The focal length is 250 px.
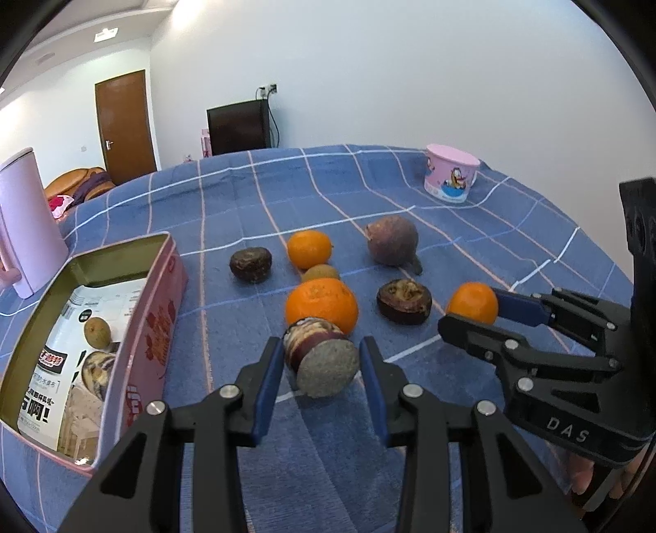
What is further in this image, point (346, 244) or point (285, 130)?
point (285, 130)

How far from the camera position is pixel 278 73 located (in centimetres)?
120.3

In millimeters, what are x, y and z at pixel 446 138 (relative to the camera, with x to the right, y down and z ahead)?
(557, -632, 883)

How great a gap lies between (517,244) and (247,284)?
0.353m

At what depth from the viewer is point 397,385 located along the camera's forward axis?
81mm

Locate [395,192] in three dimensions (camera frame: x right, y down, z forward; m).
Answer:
(0.125, -0.147, 0.389)

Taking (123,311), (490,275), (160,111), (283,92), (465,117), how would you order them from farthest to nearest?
(160,111) → (283,92) → (465,117) → (490,275) → (123,311)

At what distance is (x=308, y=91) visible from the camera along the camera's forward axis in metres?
1.172

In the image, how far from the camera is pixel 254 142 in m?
1.460

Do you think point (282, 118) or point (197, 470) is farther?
point (282, 118)

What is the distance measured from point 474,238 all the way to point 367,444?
0.285 metres

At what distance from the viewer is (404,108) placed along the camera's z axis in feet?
3.036

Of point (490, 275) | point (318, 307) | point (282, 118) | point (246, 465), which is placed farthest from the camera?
point (282, 118)

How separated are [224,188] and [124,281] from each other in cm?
20.8

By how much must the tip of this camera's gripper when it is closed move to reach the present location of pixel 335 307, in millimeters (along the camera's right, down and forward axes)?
(9, -19, 16)

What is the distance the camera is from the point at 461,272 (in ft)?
0.726

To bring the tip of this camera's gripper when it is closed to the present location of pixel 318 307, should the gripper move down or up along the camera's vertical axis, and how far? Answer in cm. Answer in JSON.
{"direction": "up", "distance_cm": 1.9}

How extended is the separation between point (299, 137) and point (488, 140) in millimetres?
1103

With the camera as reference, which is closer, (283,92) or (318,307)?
(318,307)

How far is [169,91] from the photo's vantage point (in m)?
2.088

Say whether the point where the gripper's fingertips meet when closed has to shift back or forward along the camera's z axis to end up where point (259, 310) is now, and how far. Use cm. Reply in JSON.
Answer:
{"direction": "forward", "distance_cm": 5.4}

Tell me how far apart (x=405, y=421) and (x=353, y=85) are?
1415 millimetres

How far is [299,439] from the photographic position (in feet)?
0.366

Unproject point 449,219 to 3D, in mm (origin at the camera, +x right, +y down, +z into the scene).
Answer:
(185, -88, 319)

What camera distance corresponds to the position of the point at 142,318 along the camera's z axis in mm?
124

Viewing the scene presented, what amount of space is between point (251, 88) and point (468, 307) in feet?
6.554

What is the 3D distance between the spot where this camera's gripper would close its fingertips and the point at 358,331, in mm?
49
